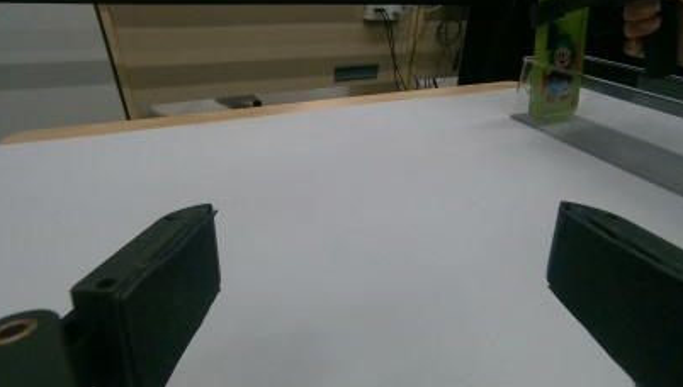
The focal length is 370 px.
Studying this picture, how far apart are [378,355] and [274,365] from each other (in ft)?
0.160

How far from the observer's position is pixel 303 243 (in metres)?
0.244

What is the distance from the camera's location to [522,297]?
0.685ft

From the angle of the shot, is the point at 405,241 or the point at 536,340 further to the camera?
the point at 405,241

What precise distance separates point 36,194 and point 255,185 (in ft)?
0.543

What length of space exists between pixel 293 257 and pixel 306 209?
0.054 m

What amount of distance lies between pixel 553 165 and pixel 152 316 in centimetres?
38.1

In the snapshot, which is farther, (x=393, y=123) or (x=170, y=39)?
(x=170, y=39)

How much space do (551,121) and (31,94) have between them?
56.64 inches

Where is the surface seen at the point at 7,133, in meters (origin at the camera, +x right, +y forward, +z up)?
(-1.071, 1.184, 0.193)

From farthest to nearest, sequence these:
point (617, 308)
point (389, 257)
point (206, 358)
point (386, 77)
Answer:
point (386, 77)
point (389, 257)
point (206, 358)
point (617, 308)

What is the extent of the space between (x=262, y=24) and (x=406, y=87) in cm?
73.5

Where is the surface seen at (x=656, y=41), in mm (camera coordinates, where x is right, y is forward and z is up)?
(304, 353, 147)

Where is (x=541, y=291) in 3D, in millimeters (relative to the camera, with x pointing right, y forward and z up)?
(117, 213, -57)

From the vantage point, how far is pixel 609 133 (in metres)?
0.374

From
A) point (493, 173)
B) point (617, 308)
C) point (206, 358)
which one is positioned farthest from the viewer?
point (493, 173)

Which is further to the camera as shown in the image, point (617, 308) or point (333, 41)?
point (333, 41)

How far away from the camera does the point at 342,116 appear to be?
45.2 cm

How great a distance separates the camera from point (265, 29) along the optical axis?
137.7 cm

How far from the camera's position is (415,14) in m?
1.587

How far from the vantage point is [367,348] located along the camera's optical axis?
17.8cm

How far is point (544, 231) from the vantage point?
0.863ft

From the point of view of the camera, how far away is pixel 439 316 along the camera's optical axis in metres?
0.196
